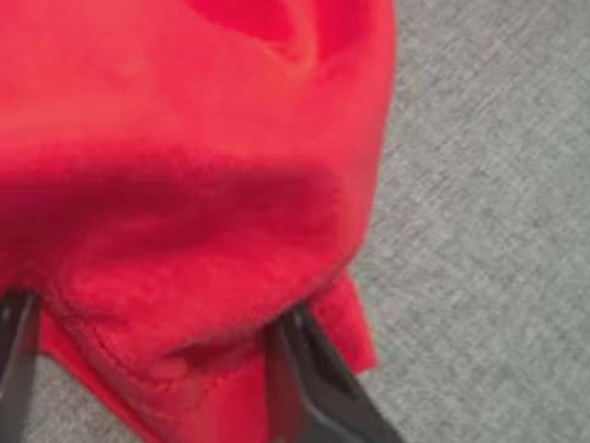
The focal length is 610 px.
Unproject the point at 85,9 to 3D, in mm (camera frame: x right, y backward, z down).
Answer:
(-35, -101, -36)

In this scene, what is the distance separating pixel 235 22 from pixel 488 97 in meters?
0.058

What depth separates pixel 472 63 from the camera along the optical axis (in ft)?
0.491

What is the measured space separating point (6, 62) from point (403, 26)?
3.49 inches

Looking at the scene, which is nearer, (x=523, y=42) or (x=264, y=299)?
(x=264, y=299)

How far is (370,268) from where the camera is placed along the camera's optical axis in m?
0.116

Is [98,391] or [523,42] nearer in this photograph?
[98,391]

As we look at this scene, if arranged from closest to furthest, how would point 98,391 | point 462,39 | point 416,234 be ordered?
point 98,391
point 416,234
point 462,39

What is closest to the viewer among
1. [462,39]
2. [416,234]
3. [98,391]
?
[98,391]

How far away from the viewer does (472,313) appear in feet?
0.396

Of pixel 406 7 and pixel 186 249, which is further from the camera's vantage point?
pixel 406 7

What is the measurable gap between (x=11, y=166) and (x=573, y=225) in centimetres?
11.2

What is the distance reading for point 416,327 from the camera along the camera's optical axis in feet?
0.376

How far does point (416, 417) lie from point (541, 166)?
64mm

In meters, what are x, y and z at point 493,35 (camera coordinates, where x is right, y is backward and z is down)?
(0.043, -0.157, -0.042)

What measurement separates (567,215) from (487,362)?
0.040 m

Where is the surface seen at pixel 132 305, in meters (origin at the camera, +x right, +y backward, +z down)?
(-0.024, -0.089, 0.013)

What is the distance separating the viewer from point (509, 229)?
13.3 centimetres

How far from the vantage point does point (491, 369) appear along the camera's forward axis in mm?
117

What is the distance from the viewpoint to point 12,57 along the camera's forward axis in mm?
96

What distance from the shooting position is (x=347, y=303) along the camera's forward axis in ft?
0.349

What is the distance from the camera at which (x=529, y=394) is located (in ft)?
0.387

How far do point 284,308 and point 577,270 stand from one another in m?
0.068
